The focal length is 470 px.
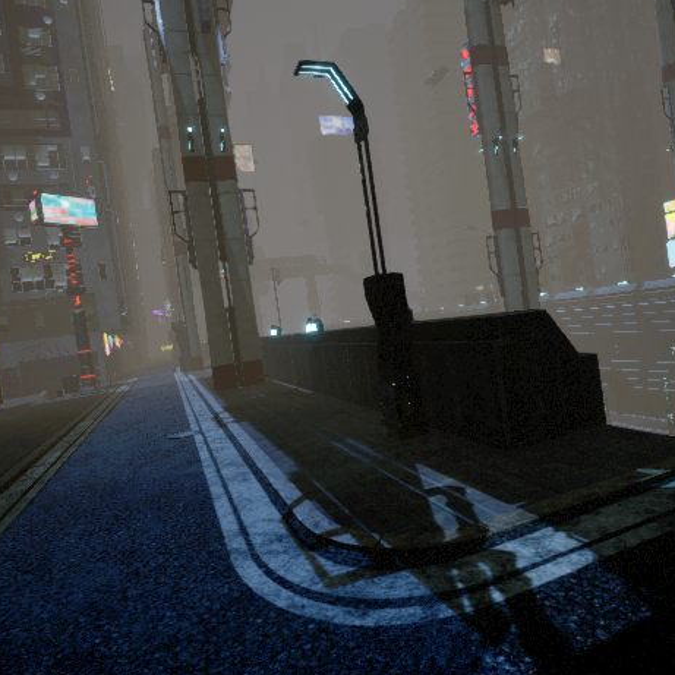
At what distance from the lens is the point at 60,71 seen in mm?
35365

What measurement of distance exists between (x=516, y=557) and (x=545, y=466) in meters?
2.36

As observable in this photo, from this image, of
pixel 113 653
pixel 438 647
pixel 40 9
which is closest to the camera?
pixel 438 647

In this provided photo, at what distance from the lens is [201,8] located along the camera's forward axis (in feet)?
63.5

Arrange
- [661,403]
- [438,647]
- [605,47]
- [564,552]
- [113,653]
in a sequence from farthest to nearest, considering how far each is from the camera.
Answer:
[605,47] > [661,403] > [564,552] > [113,653] > [438,647]

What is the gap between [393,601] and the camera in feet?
12.3

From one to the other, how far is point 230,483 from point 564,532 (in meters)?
4.74

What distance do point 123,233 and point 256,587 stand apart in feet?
207

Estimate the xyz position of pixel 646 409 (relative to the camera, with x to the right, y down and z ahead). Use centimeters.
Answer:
(3265, 756, 4965)

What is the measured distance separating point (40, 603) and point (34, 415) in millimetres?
19212

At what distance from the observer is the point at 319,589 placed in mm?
4046

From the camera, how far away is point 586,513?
15.7 feet

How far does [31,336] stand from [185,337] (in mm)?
12214

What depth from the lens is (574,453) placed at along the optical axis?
6.49m

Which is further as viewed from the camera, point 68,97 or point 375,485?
point 68,97

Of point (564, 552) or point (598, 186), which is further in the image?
point (598, 186)

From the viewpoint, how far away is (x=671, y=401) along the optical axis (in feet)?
154

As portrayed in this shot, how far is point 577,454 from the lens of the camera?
6.42m

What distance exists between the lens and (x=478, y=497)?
18.0ft

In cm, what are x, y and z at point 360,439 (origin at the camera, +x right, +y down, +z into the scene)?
(44, 191, 880)

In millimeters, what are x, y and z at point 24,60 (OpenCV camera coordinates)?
(-23368, -20648, 34549)

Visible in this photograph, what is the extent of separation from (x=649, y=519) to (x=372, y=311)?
5474 millimetres

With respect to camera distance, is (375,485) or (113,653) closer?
(113,653)
